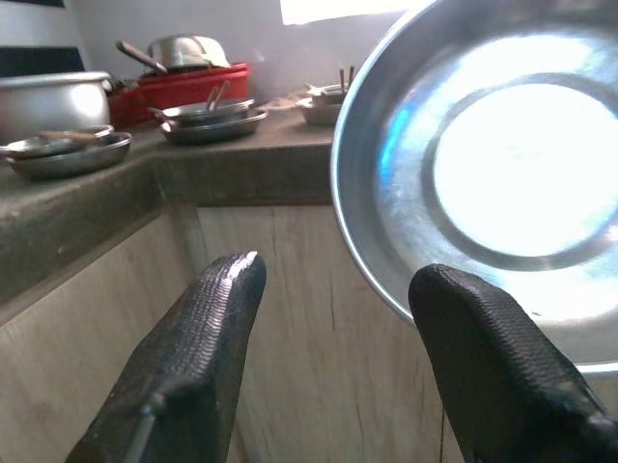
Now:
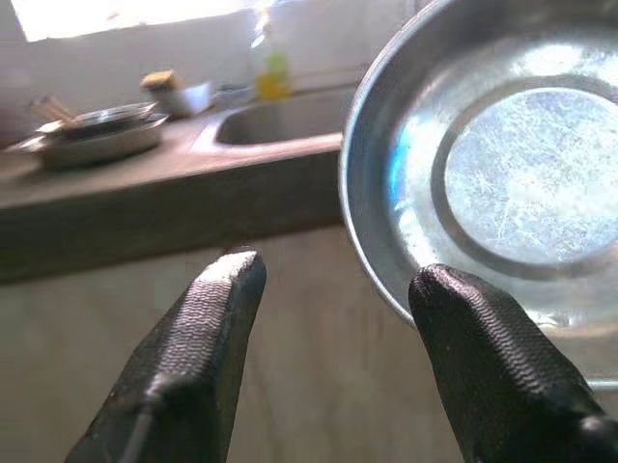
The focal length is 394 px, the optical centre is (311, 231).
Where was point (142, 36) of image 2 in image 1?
[369, 21]
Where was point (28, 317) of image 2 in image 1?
[287, 230]
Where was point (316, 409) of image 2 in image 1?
hidden
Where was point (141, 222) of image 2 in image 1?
hidden
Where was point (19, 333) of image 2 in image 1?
[277, 241]
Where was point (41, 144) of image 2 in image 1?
[314, 102]
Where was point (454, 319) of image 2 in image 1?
on the gripper
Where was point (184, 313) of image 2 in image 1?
on the gripper
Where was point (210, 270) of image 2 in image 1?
on the gripper
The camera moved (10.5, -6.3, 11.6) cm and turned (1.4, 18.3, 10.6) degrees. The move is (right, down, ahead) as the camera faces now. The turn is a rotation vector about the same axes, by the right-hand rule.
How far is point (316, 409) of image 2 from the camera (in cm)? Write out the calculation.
In image 1: hidden, so can't triangulate
Depth by eye ≈ 58.9 cm
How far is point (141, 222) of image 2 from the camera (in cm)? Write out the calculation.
In image 1: hidden, so can't triangulate
Depth by eye ≈ 39.7 cm
